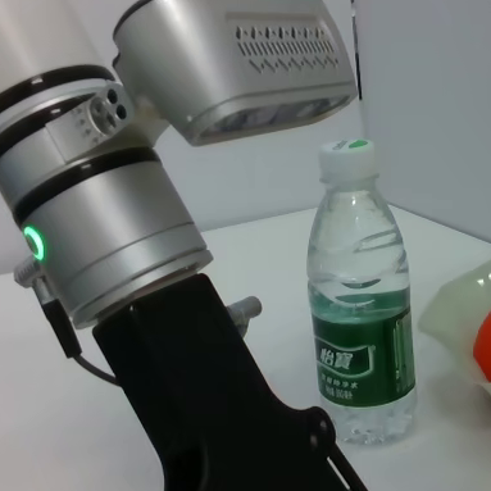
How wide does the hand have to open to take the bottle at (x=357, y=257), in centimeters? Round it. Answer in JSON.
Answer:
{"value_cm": 6}
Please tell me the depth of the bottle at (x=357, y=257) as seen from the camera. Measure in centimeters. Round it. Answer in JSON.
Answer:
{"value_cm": 43}
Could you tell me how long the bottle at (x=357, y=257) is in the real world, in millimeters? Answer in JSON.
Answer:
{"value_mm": 179}
